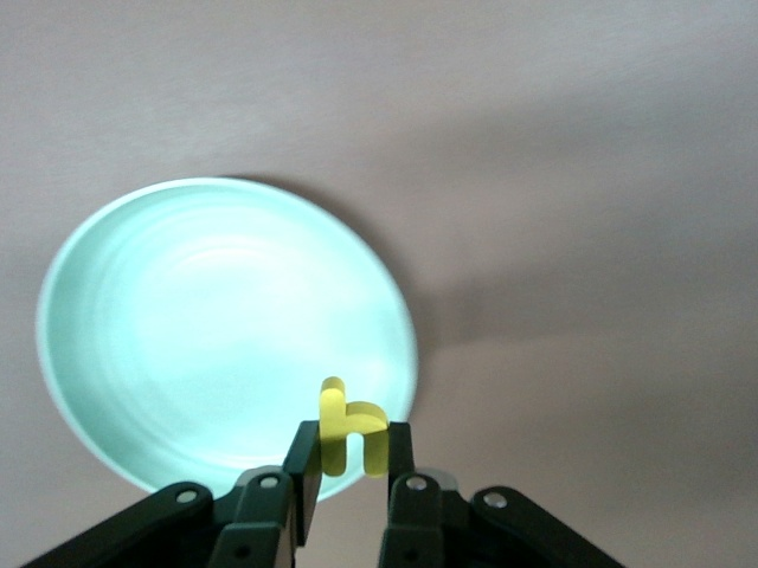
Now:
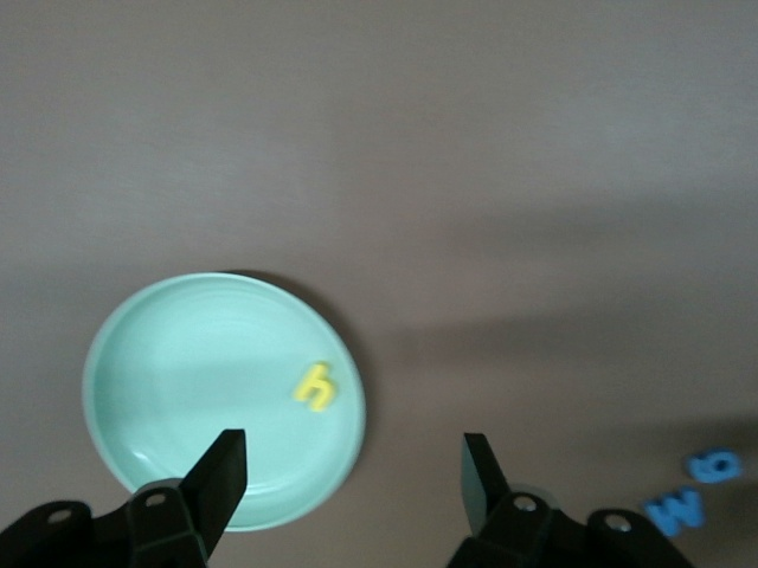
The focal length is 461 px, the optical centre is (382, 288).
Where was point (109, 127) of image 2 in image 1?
out of view
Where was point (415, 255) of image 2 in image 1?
[457, 116]
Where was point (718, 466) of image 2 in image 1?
out of view
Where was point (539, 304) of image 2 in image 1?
[638, 164]
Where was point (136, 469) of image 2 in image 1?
[137, 454]
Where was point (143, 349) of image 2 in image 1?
[112, 304]
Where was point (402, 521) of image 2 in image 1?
[477, 470]
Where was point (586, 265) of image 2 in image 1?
[705, 95]
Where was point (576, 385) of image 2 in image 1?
[693, 269]
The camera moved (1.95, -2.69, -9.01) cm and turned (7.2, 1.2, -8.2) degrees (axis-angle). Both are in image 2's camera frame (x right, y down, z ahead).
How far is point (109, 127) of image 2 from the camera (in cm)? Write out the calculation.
Match in image 1: out of view, so can't triangulate
Depth ≈ 31.8 cm
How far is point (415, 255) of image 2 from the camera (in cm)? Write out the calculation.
Match in image 1: (457, 116)
Lens distortion: small
Corrected for the turn = (457, 116) rotated by (-7.2, -1.2, 8.2) degrees = (463, 191)
Shift in y = 191 - 255 = -64 px
Pixels from centre = 191 - 288 = -97 px
Depth = (focal length * move down - pixels from centre * move ahead) / shift = (461 * (-2.69) - (-97) * (-9.01)) / (-64) = (-1240.09 - 873.97) / (-64) = -2114.06 / (-64) = 33.0 cm
